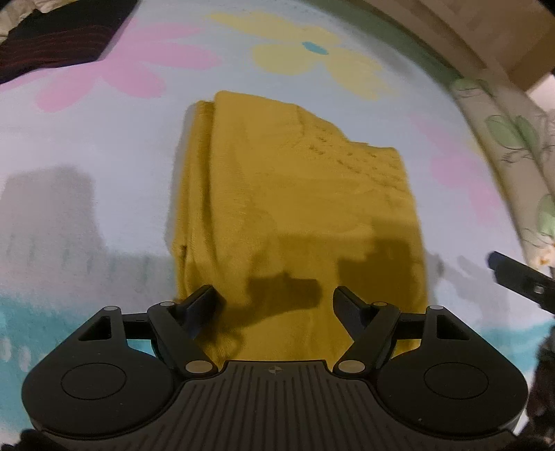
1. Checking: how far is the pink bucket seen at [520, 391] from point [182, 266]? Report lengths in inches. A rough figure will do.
Pink bucket not found
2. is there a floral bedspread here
Yes
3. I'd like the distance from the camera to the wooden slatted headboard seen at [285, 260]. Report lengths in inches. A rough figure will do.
Not found
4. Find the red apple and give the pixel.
Not found
